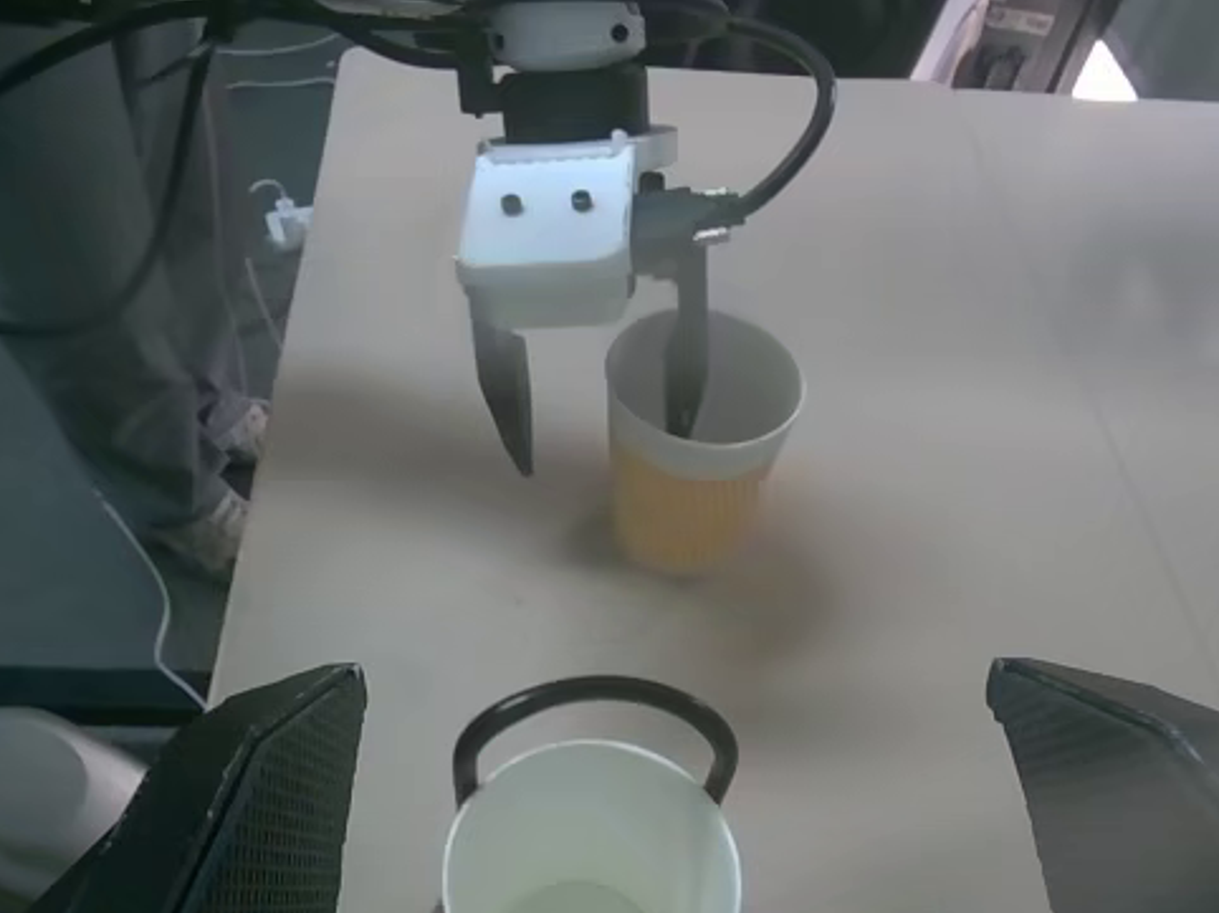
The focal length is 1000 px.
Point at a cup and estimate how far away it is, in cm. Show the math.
Position in the image: (684, 489)
Edge pixels: (610, 442), (782, 442)
Apparent span = 782 - 610 = 172 px
Physical span ≈ 6.1 cm
Depth = focal length × physical span / apparent span = 1000 × 6.1 / 172 = 35.5 cm
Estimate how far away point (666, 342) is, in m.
0.372
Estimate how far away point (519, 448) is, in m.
0.376
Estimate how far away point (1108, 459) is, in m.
0.464
